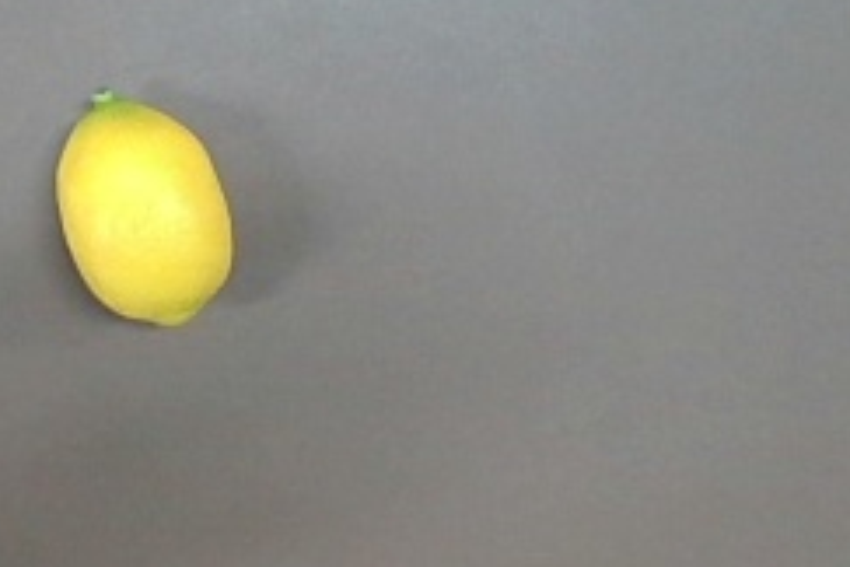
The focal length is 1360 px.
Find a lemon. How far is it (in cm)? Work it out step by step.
Pixel: (134, 176)
Endpoints: (143, 103), (143, 320)
Size in pixels = 320 − 103 = 217 px
Actual size ≈ 8.1 cm
Distance = focal length × actual size ÷ size in pixels = 1360 × 8.1 ÷ 217 = 50.8 cm
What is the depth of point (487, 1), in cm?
53.1
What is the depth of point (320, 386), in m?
0.57
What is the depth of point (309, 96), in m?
0.54
